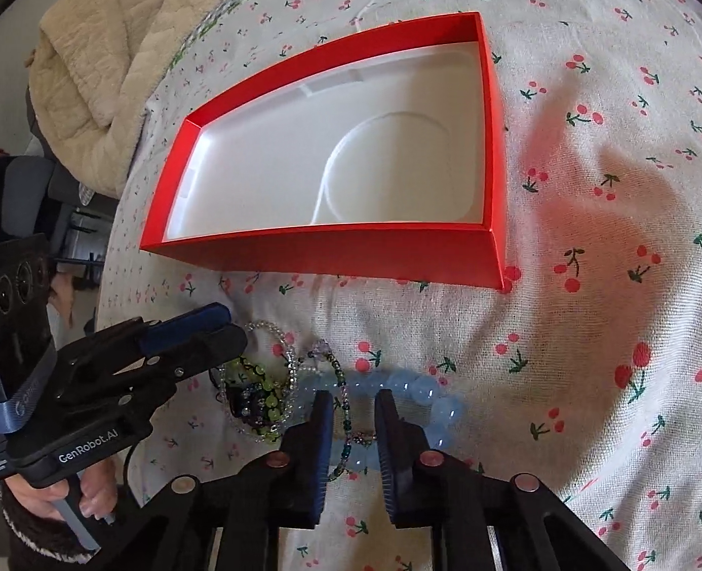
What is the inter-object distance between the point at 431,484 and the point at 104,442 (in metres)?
0.116

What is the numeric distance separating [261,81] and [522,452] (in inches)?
7.79

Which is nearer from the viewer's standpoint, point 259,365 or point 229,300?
point 259,365

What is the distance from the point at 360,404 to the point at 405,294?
0.167 ft

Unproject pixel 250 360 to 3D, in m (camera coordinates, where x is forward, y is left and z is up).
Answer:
(0.161, 0.055, -0.040)

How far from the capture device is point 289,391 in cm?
14.4

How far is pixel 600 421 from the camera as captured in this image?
64 millimetres

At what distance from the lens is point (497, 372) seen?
10.1cm

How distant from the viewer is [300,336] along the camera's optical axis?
0.482 feet

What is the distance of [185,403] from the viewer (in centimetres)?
18.4

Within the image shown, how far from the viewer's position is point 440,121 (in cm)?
9.2

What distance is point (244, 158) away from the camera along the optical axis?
0.146 meters

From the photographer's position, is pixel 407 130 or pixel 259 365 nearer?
pixel 407 130

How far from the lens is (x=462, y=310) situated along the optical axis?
0.113 m

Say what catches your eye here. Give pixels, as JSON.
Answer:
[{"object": "thin green-purple bead strand", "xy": [341, 383]}, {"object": "cream blanket", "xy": [111, 65]}, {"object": "red box", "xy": [334, 252]}, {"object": "large pale-blue bead bracelet", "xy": [418, 388]}, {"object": "clear bracelet", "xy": [290, 354]}]

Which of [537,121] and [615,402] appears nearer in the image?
[615,402]

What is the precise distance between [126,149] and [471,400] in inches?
25.26

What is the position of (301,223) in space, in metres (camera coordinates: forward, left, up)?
(0.118, 0.019, 0.024)
